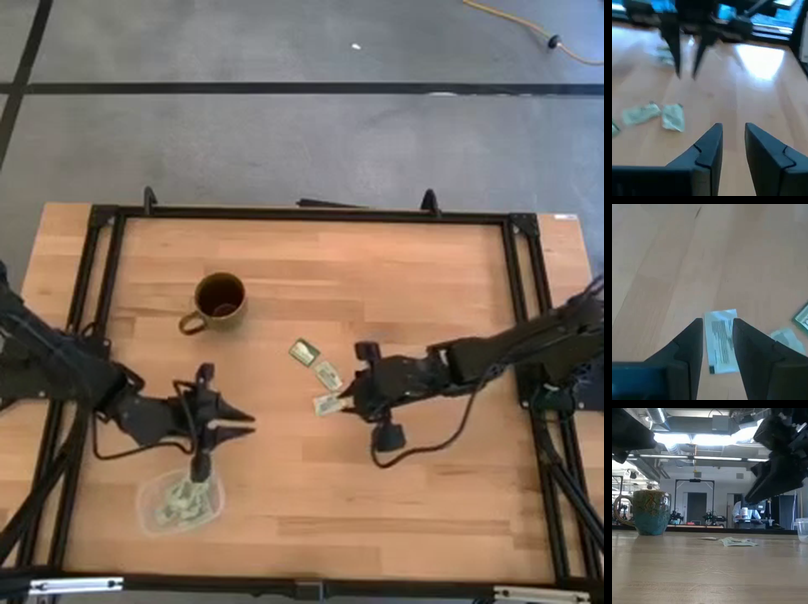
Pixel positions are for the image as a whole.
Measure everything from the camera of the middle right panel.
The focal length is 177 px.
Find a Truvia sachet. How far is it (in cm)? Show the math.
Pixel: (721, 339)
Endpoints: (719, 310), (724, 373)
Size in pixels = sqrt((724 - 719)**2 + (373 - 310)**2) = 63 px
True size ~ 6.3 cm
Distance = focal length * true size / size in pixels = 177 * 6.3 / 63 = 17.7 cm
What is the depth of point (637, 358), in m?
0.16
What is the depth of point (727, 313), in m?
0.19
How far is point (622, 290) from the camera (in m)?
0.19
